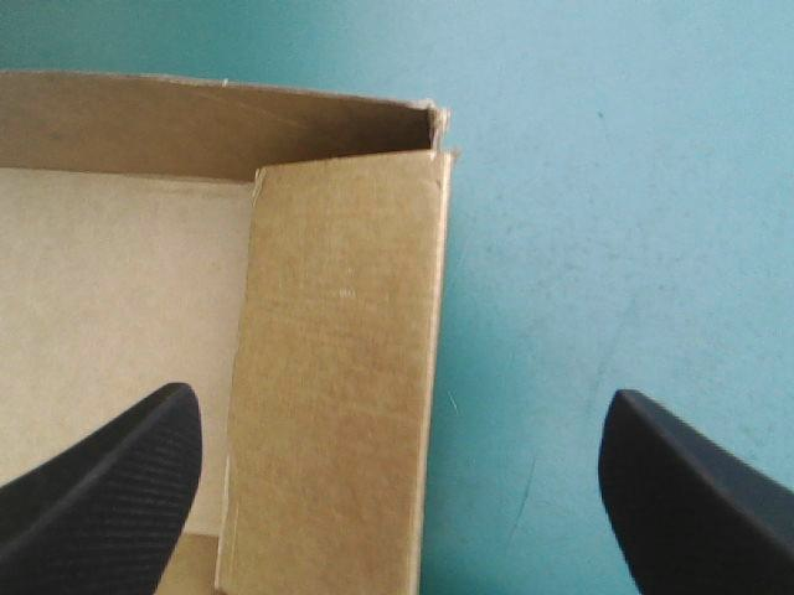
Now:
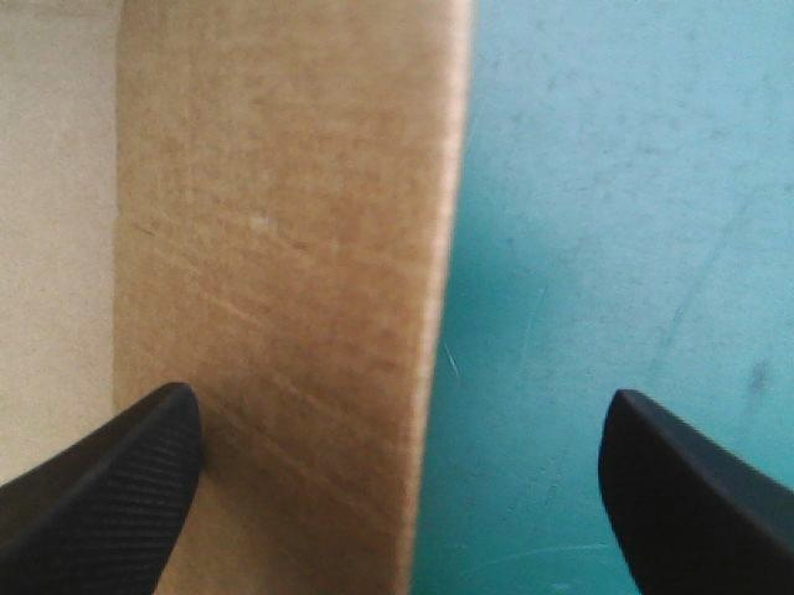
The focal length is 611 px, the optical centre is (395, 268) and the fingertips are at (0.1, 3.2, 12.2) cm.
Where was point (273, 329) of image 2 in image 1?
[352, 344]
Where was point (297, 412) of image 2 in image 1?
[367, 381]
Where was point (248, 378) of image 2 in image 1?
[337, 373]
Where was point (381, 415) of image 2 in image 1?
[413, 368]
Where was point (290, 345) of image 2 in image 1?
[363, 349]
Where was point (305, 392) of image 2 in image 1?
[372, 370]
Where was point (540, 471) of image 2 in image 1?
[516, 478]
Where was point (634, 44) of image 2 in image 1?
[557, 205]
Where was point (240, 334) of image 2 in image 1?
[331, 351]
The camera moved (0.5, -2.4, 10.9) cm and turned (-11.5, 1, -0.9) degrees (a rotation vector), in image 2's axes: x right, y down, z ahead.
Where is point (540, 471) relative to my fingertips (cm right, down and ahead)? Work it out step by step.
Same point in image 1: (516, 478)
Lens distortion: small
Corrected for the turn = (516, 478) rotated by (11.5, -1, 0.9) degrees = (497, 349)
Shift in y = 349 - 471 = -122 px
Pixels from centre = 349 - 268 = 81 px
Depth = (focal length * move down - pixels from centre * move ahead) / shift = (611 * (-2.4) - 81 * 10.9) / (-122) = (-1466.4 - 882.9) / (-122) = -2349.3 / (-122) = 19.3 cm
Right of the camera = (x - centre x) * depth / focal length = (540 - 395) * 19.3 / 611 = 4.6 cm
Down from the camera = (y - centre y) * depth / focal length = (471 - 268) * 19.3 / 611 = 6.4 cm
From the fingertips = (right, down, depth) - fingertips = (4.6, 6.4, 19.3) - (0.1, 3.2, 12.2) = (4.5, 3.2, 7.1) cm
Between the fingers? no
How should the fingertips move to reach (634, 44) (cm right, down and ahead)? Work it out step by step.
Same point in image 1: (557, 205)
Lens distortion: small
Corrected for the turn = (557, 205) rotated by (11.5, -1, 0.9) degrees = (554, 80)
Shift in x = 554 - 634 = -80 px
Pixels from centre = 554 - 395 = 159 px
Depth = (focal length * move right - pixels from centre * move ahead) / shift = (611 * 0.5 - 159 * 10.9) / (-80) = (305.5 - 1733.1) / (-80) = -1427.6 / (-80) = 17.8 cm
Right of the camera = (x - centre x) * depth / focal length = (634 - 395) * 17.8 / 611 = 7.0 cm
Down from the camera = (y - centre y) * depth / focal length = (44 - 268) * 17.8 / 611 = -6.5 cm
From the fingertips = (right, down, depth) - fingertips = (7.0, -6.5, 17.8) - (0.1, 3.2, 12.2) = (6.9, -9.7, 5.6) cm
Between the fingers? no
